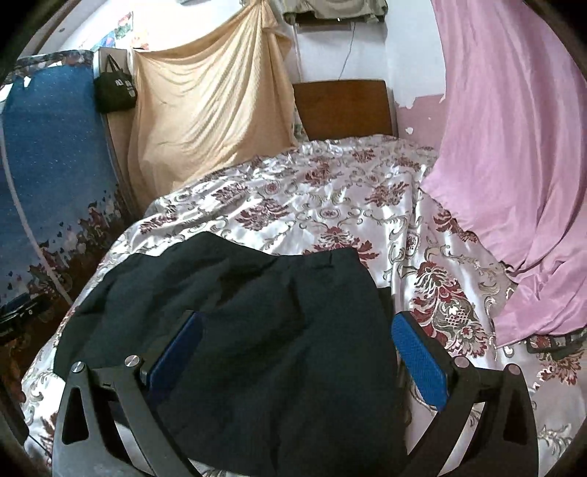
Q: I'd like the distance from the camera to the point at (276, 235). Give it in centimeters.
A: 56.5 centimeters
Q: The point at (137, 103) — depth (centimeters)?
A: 103.9 centimeters
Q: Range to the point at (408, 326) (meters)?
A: 0.094 meters
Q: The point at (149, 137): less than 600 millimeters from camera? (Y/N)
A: N
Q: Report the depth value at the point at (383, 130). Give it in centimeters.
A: 149.8 centimeters
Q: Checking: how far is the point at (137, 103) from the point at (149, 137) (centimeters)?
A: 33.0 centimeters
